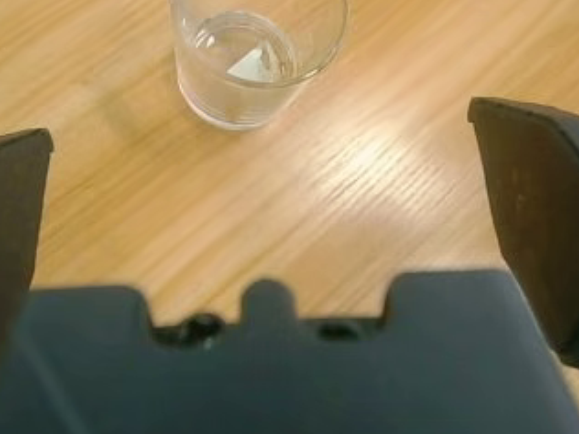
**Question:** How far is the point at 99,103 from where the picture was taken (mm)?
**Answer:** 272 mm

**Question:** What's the camera depth reading for the point at 259,72 (mm)?
**Answer:** 291 mm

**Question:** Quick one: the point at 266,101 or the point at 229,41, which is farther out from the camera?
**Answer:** the point at 229,41

**Question:** Where along the depth axis is the point at 169,390, counting from the camera (mm)?
**Answer:** 49 mm

**Question:** What depth would a depth sensor at the camera report for the point at 559,66 (mm)?
**Answer:** 336 mm

**Question:** distance camera the point at 152,240
Answer in mm.
**Answer:** 273 mm

**Question:** Estimate how far the point at 152,240 lies from the point at 99,103 in the physical scene. Answer in mm.
**Answer:** 76 mm

